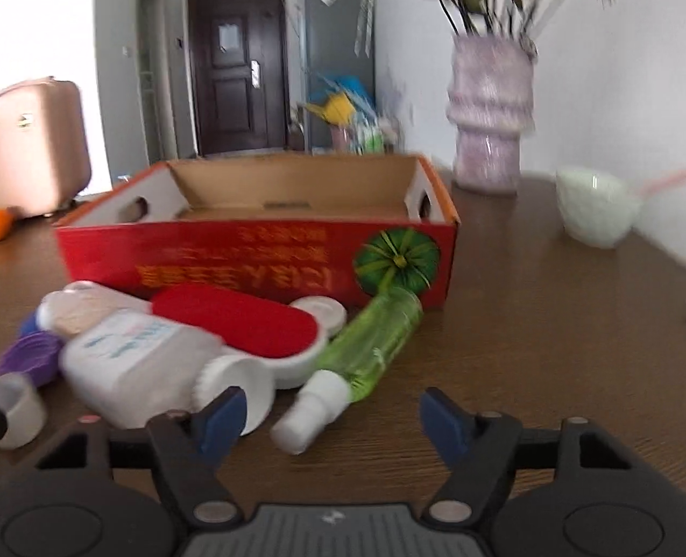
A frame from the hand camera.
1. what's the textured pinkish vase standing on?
The vase is standing on the dark brown tabletop.
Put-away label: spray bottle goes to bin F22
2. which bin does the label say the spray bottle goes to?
The label says it goes to bin F22.
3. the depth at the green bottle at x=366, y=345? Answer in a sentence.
The distance between the lens and the green bottle at x=366, y=345 is 21.5 cm.
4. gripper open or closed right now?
It's open.
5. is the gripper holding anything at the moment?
No, there's nothing held between its fingers.
